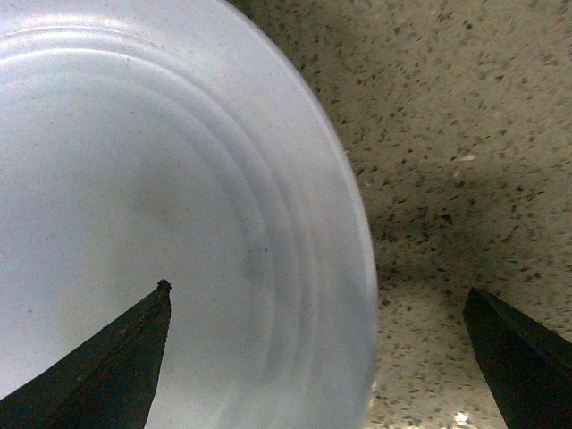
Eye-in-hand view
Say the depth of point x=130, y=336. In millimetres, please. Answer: 78
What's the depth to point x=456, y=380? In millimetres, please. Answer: 114
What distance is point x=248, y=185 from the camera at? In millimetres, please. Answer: 115
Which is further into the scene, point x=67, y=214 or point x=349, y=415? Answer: point x=67, y=214
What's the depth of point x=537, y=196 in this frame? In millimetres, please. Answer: 115
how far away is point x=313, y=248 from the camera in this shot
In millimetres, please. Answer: 105
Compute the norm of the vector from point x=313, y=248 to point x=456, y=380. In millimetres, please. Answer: 65
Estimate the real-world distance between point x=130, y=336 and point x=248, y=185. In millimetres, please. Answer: 57
